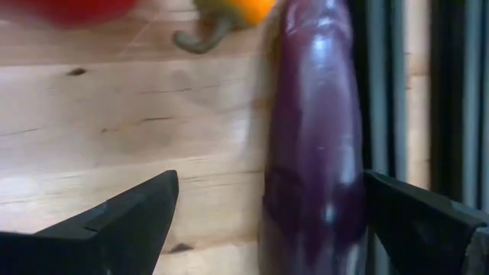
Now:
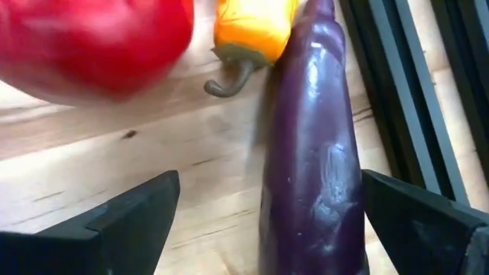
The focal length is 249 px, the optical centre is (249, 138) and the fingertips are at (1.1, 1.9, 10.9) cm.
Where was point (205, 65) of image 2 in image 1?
[179, 12]
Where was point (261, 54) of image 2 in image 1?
[241, 13]
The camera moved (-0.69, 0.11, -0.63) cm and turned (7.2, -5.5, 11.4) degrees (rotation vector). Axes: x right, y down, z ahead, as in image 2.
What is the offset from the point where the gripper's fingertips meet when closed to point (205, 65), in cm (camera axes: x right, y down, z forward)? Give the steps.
Match in image 1: (179, 12)
Lens distortion: small
Without the rotation = (179, 12) rotated by (-7.2, 5.5, -11.4) degrees = (188, 64)
Parallax in x = 188 - 205 = -17 px
Pixels from centre = 188 - 249 = -61 px
Depth = (focal length × move right - pixels from centre × move ahead) / parallax = (249 × (-0.69) - (-61) × (-0.63)) / (-17) = (-171.81 - 38.43) / (-17) = -210.24 / (-17) = 12.4 cm
Right of the camera = (x - centre x) × depth / focal length = (205 - 249) × 12.4 / 249 = -2.2 cm
Down from the camera = (y - centre y) × depth / focal length = (65 - 138) × 12.4 / 249 = -3.6 cm
Offset = (right, down, depth) - fingertips = (-2.2, -3.6, 12.4) - (1.1, 1.9, 10.9) = (-3.3, -5.5, 1.5) cm
Would the fingertips close on that exact spot? no
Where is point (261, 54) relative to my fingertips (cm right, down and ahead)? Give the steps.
Match in image 1: (241, 13)
Lens distortion: small
Without the rotation = (241, 13) rotated by (-7.2, 5.5, -11.4) degrees = (244, 52)
Parallax in x = 244 - 261 = -17 px
Pixels from centre = 244 - 249 = -5 px
Depth = (focal length × move right - pixels from centre × move ahead) / parallax = (249 × (-0.69) - (-5) × (-0.63)) / (-17) = (-171.81 - 3.15) / (-17) = -174.96 / (-17) = 10.3 cm
Right of the camera = (x - centre x) × depth / focal length = (261 - 249) × 10.3 / 249 = 0.5 cm
Down from the camera = (y - centre y) × depth / focal length = (54 - 138) × 10.3 / 249 = -3.5 cm
Offset = (right, down, depth) - fingertips = (0.5, -3.5, 10.3) - (1.1, 1.9, 10.9) = (-0.6, -5.4, -0.6) cm
Would the fingertips close on that exact spot? no
